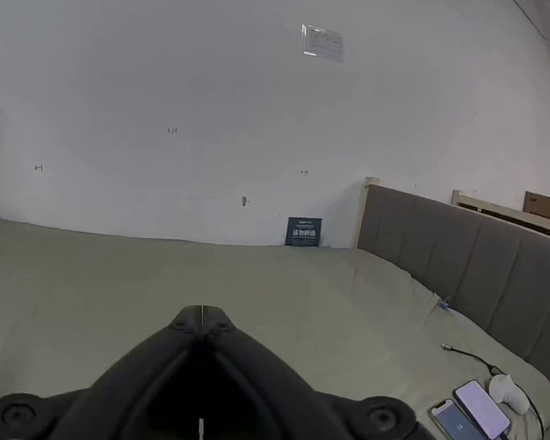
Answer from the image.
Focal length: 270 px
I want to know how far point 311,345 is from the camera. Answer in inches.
About 21.6 inches.
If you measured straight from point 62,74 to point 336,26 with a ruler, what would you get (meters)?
About 1.344 meters.
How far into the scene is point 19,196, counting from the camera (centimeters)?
About 83.8 centimeters.
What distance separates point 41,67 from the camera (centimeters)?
About 72.3 centimeters.
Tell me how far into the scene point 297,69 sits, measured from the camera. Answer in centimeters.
About 109.0 centimeters.
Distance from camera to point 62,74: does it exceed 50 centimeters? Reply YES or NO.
YES.
